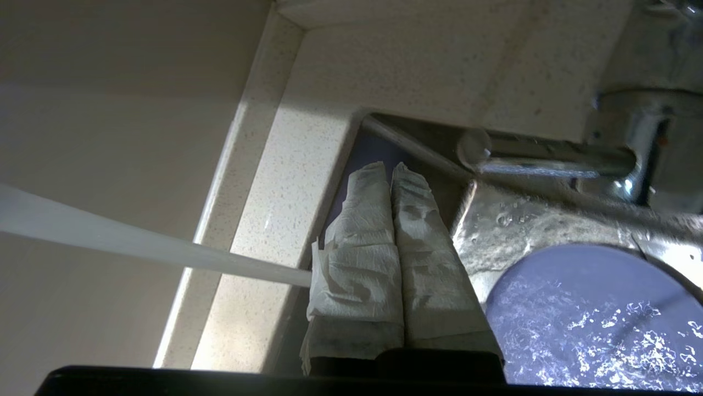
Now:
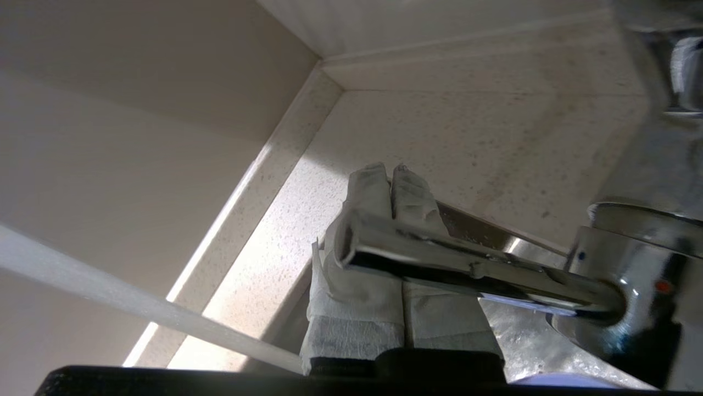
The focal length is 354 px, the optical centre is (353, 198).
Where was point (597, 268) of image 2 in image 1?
[611, 141]
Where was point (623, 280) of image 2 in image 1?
[632, 144]
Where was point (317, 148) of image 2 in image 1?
[293, 95]
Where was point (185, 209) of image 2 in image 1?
[179, 183]
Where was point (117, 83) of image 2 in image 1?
[72, 68]
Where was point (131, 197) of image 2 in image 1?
[123, 184]
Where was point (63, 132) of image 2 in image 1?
[33, 132]
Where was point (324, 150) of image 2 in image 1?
[302, 96]
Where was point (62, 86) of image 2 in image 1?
[14, 82]
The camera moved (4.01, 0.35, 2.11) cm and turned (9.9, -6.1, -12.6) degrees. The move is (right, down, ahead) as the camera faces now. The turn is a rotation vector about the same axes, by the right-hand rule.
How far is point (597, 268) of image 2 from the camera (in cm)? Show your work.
Same point in image 1: (611, 141)
Lens distortion: small
With the camera's turn undone = (611, 141) rotated by (-9.9, 6.1, 12.6) degrees = (674, 267)
Disparity in x = 674 - 597 = 77 px
Pixels from centre = 674 - 353 = 321 px
Depth = (focal length · move right - pixels from centre · move ahead) / disparity = (354 · 4.01 - 321 · 2.11) / 77 = (1419.54 - 677.31) / 77 = 742.23 / 77 = 9.6 cm
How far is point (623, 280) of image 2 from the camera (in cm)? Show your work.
Same point in image 1: (632, 144)
Lens distortion: small
With the camera's turn undone = (632, 144) rotated by (-9.9, 6.1, 12.6) degrees = (699, 276)
Disparity in x = 699 - 623 = 76 px
Pixels from centre = 699 - 353 = 346 px
Depth = (focal length · move right - pixels from centre · move ahead) / disparity = (354 · 4.01 - 346 · 2.11) / 76 = (1419.54 - 730.06) / 76 = 689.48 / 76 = 9.1 cm
